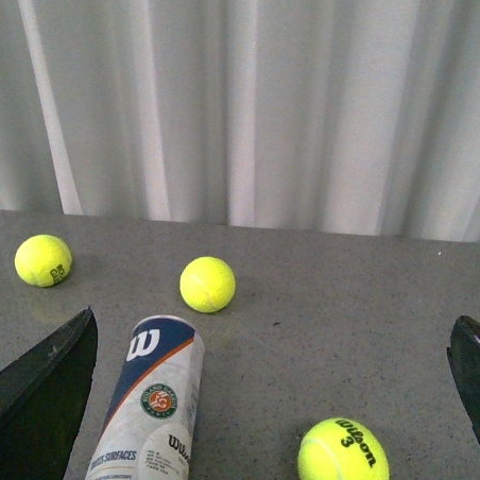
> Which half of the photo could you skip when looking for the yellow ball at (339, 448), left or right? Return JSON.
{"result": "left"}
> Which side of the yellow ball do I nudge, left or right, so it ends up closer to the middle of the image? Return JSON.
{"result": "right"}
